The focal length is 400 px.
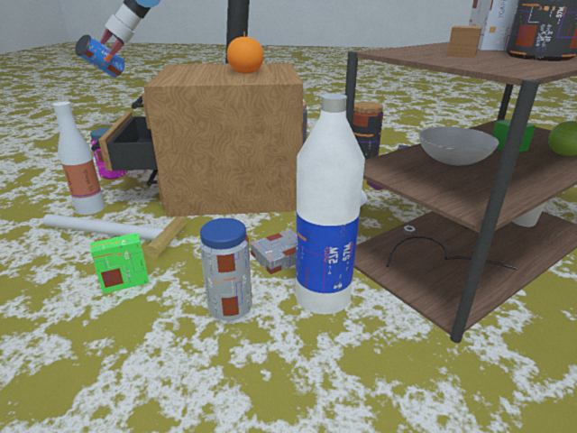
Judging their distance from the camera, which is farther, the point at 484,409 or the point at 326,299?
the point at 326,299

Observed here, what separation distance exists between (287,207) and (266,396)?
45.5cm

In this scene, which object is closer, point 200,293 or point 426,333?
point 426,333

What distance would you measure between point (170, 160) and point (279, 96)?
0.249m

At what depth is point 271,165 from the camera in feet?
2.666

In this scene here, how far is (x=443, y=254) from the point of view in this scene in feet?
2.355

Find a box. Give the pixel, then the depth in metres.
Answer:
(119, 262), 0.619 metres

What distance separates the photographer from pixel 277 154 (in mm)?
802

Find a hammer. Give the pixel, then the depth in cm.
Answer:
(117, 229), 76.7 cm

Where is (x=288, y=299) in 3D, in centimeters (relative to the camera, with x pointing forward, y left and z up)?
(62.3, 0.1, -13.1)

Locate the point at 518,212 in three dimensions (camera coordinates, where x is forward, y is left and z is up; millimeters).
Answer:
(505, -293, 5)

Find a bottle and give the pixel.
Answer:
(77, 163)

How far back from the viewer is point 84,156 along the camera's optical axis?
0.807 metres

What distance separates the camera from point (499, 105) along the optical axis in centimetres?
166.6

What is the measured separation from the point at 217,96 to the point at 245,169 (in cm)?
15.4

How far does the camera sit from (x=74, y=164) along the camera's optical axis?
0.802 m

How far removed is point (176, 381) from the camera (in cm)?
49.3

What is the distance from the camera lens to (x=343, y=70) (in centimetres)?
238.8

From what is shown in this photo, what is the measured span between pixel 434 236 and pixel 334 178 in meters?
0.374

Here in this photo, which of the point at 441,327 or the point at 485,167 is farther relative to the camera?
the point at 485,167
